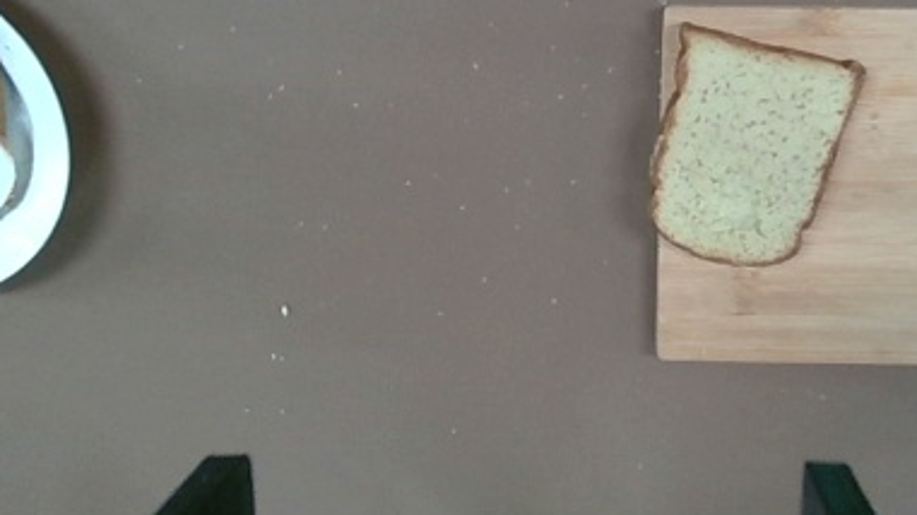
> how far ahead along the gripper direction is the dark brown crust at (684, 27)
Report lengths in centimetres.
41.9 cm
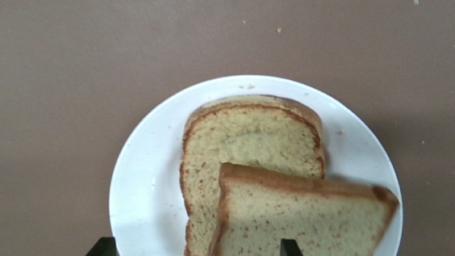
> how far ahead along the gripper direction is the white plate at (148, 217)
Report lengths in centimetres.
9.8 cm
